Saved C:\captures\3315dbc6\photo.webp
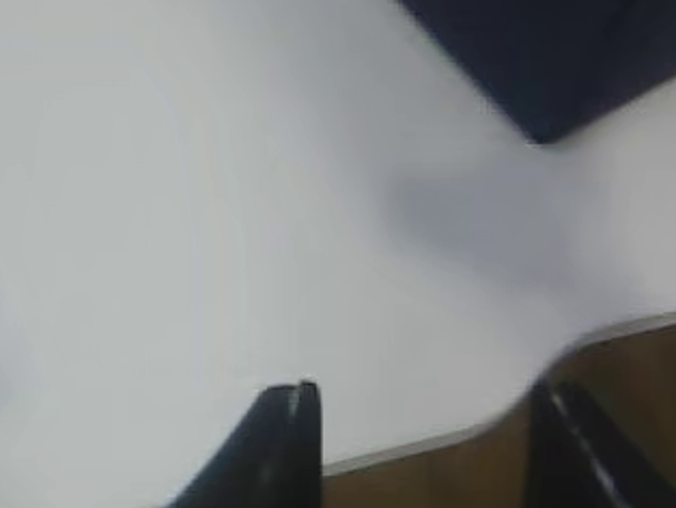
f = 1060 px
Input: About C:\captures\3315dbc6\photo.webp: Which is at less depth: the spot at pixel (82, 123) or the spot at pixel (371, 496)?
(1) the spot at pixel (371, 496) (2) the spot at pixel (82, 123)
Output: (2)
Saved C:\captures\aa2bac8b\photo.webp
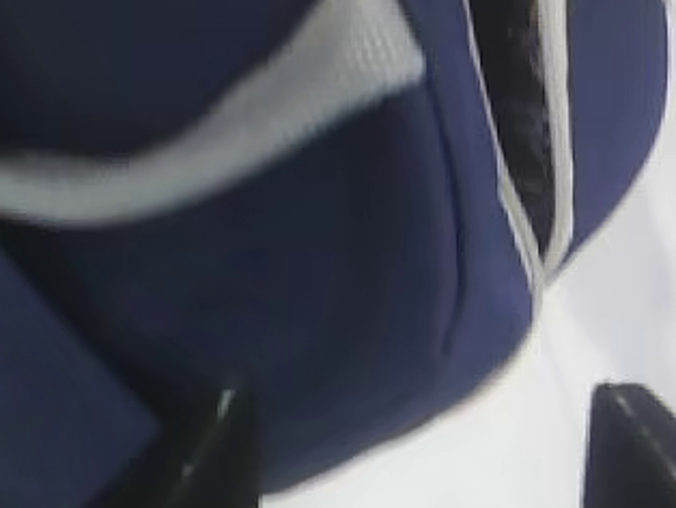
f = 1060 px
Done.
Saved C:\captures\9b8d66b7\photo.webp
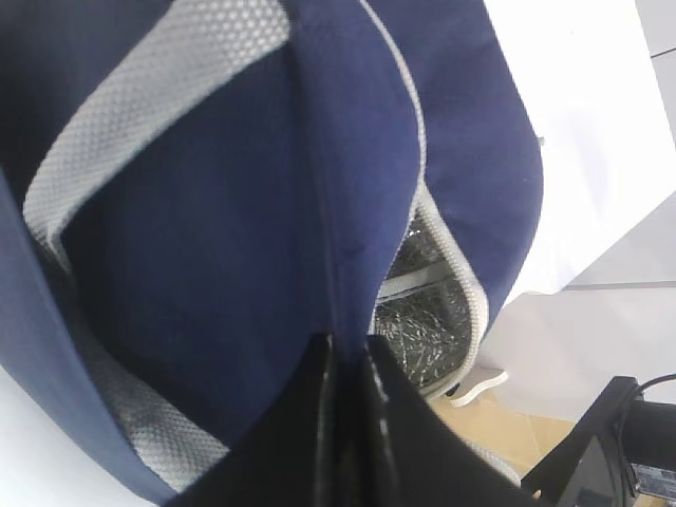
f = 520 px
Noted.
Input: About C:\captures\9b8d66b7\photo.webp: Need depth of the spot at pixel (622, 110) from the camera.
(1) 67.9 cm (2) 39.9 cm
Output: (1)
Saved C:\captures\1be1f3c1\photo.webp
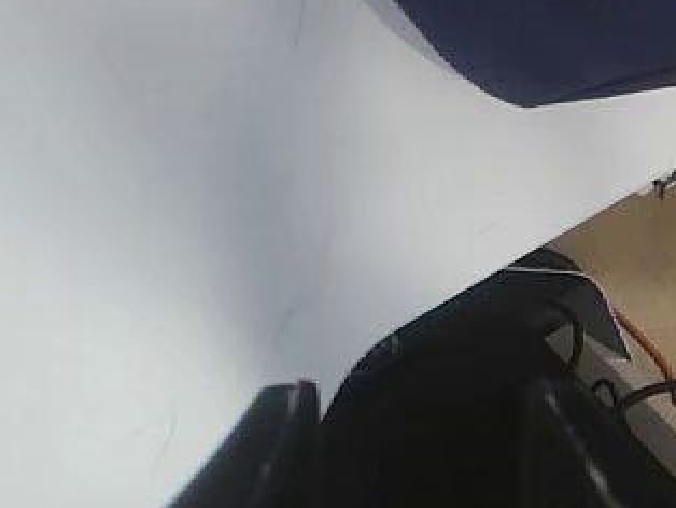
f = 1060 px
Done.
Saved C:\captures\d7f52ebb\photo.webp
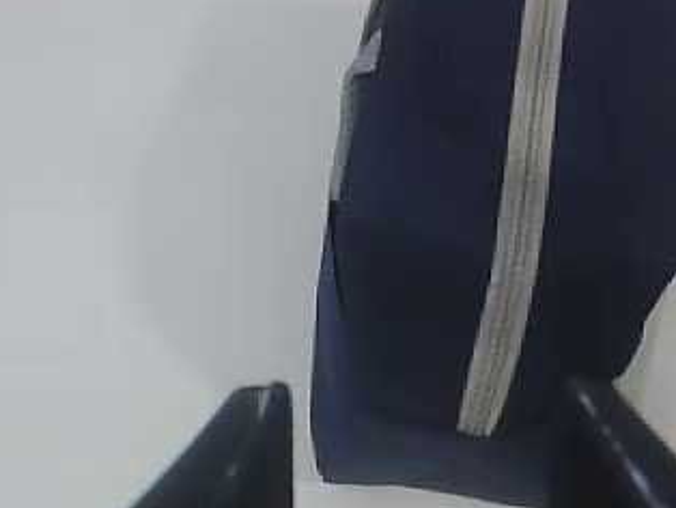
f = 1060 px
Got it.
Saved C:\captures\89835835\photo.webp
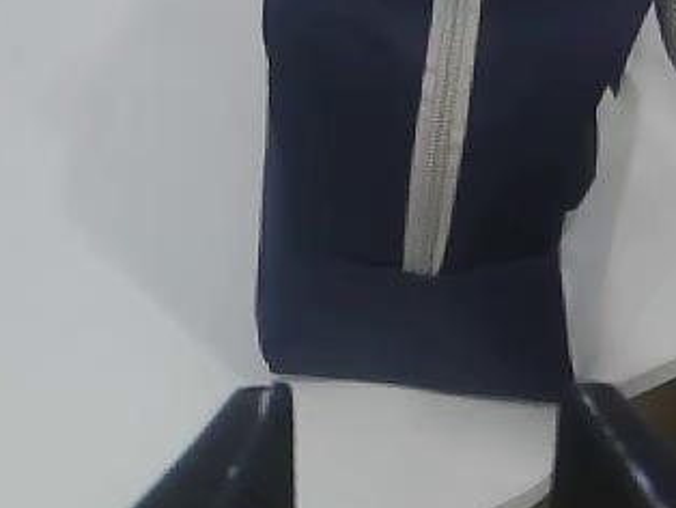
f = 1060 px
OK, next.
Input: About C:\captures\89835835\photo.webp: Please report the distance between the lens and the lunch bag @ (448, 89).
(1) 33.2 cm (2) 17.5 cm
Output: (1)
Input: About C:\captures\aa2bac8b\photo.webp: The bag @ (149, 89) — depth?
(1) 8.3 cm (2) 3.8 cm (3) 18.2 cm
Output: (3)
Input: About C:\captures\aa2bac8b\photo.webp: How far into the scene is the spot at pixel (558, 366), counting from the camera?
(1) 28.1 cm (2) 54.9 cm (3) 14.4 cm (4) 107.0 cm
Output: (2)
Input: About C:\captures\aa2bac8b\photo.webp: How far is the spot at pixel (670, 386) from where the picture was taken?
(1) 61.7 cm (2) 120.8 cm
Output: (1)
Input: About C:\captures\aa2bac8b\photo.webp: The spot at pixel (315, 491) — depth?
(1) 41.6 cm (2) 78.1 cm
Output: (1)
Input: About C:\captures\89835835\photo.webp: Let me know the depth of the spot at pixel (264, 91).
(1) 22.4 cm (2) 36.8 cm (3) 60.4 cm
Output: (3)
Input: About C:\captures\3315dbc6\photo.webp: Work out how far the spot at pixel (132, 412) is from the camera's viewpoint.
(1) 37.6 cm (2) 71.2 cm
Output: (1)
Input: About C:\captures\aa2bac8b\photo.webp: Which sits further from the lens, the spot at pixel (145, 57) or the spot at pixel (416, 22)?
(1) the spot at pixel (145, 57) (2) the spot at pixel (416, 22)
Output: (1)
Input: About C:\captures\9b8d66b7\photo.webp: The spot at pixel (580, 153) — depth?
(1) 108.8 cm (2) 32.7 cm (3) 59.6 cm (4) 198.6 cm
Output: (3)
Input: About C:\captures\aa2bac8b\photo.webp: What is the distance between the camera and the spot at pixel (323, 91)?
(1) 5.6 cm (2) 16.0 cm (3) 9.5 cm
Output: (2)
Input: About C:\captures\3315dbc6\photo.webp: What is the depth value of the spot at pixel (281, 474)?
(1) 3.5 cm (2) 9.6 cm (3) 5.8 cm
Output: (2)
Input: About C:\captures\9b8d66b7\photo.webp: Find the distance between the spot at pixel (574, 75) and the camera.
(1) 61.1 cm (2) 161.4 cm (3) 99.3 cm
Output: (1)
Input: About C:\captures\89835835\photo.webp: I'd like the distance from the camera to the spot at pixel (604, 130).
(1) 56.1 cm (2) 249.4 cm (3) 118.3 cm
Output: (1)
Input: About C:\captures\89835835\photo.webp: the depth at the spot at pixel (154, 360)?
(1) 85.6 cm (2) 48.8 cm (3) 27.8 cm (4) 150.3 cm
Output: (2)
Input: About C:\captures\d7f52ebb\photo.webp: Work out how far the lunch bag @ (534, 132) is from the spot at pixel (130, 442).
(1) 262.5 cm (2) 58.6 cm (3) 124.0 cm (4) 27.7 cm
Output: (4)
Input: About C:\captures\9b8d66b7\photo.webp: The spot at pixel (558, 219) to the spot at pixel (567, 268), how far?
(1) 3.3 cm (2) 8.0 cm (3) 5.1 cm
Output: (3)
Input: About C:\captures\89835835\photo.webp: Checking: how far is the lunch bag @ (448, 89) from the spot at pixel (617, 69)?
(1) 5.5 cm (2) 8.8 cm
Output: (1)
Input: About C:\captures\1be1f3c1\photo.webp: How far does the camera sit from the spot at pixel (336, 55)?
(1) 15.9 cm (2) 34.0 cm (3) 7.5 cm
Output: (2)
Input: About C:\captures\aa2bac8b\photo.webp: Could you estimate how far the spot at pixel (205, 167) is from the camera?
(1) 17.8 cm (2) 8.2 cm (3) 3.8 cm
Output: (1)
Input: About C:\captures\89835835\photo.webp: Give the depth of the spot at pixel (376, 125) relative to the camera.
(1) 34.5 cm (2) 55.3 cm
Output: (1)
